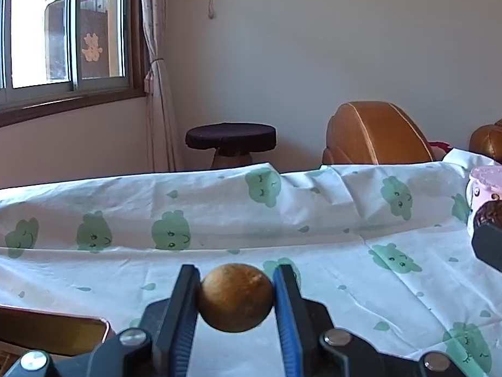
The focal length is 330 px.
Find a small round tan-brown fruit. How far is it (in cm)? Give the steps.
Position in the image: (237, 295)
Edges: (235, 263), (235, 332)
Size in the image = 332 - 263 = 69 px
Actual size ≈ 2.3 cm
Distance = focal length · actual size / size in the image = 330 · 2.3 / 69 = 11.0 cm
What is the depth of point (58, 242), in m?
0.347
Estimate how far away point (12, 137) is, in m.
1.154
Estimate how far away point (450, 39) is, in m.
1.968
